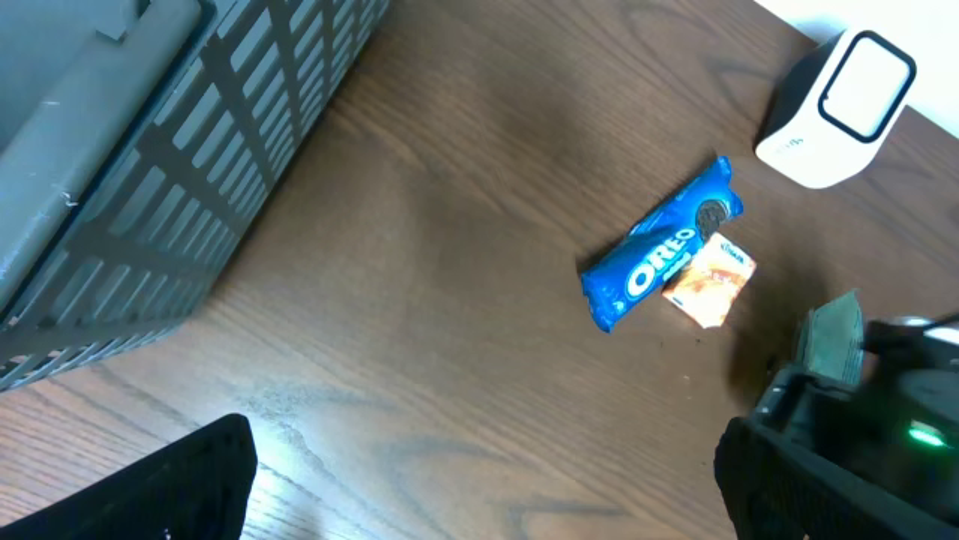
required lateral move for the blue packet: right
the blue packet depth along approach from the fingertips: 314 mm
